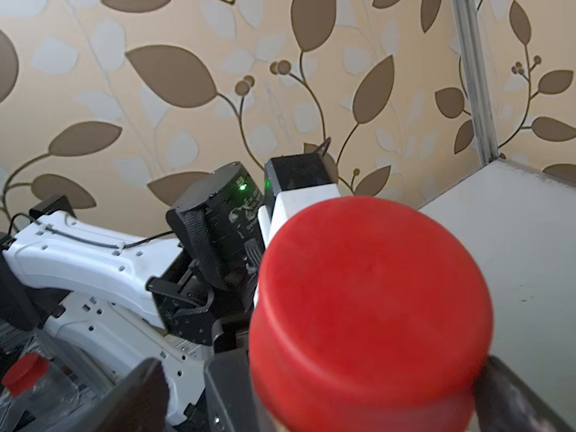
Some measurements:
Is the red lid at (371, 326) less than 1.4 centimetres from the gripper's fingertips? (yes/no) no
